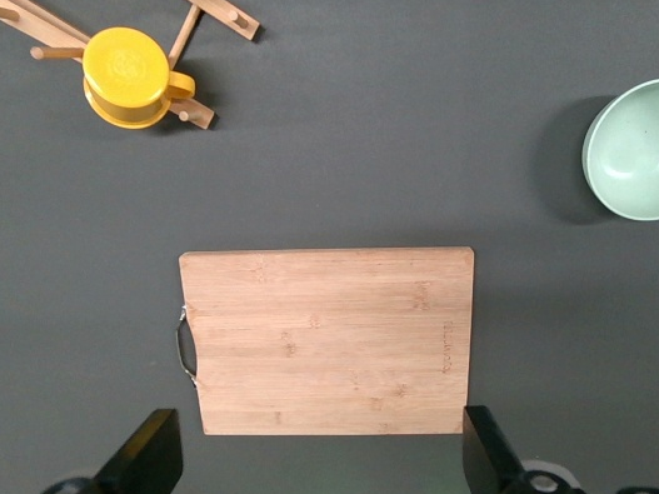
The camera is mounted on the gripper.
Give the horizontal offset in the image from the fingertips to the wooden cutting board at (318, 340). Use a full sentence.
Measured sideways from the fingers, the position of the wooden cutting board at (318, 340) is 3.3 cm left.
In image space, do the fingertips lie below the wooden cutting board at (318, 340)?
Yes.
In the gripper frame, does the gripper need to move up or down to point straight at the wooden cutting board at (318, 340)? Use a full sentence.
In gripper coordinates, the vertical direction toward the wooden cutting board at (318, 340) is down.
